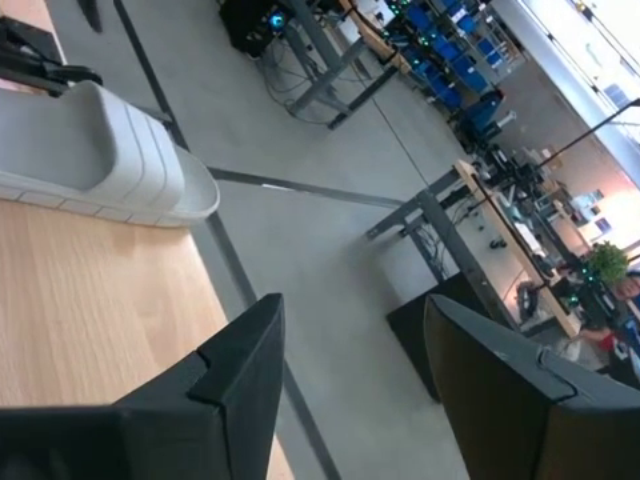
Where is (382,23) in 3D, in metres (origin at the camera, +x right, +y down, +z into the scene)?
(0.485, -1.693, 3.365)

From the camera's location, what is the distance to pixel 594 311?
2600 millimetres

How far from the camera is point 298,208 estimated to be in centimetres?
268.8

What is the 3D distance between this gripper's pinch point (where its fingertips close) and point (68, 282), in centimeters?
26.5

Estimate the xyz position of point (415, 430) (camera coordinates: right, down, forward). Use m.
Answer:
(0.501, 0.999, 2.278)

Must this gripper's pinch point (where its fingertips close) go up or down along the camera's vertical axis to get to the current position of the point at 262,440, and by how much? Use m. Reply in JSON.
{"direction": "down", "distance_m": 0.019}

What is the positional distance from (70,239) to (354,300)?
2.295 metres

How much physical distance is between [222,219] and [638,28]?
424.1 cm

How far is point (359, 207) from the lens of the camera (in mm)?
3325

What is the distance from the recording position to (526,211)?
9.928 ft

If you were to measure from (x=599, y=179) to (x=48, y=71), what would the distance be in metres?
4.616

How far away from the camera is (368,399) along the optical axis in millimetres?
2156

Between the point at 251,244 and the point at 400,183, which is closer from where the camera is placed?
the point at 251,244

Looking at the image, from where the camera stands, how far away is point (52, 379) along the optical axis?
0.848ft

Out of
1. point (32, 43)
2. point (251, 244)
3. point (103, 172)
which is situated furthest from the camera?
point (251, 244)

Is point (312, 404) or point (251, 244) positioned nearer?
point (312, 404)

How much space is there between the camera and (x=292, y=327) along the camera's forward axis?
2061 mm

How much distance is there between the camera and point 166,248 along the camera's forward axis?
0.379 m

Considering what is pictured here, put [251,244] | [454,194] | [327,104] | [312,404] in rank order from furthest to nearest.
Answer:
[327,104] → [454,194] → [251,244] → [312,404]

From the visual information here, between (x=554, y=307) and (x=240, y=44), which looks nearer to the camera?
(x=554, y=307)

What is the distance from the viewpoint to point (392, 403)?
228.0cm

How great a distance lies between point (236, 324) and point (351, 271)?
2654mm

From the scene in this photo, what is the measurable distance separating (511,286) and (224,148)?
6.596ft

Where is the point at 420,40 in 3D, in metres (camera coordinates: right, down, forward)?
(0.792, -1.569, 3.387)

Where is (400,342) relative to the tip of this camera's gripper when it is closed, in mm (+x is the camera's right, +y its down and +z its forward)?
(474, 596, 2505)

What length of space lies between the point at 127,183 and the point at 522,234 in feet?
9.141

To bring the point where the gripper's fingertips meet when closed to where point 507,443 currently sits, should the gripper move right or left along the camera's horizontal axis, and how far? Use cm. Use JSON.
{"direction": "right", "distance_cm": 1.9}
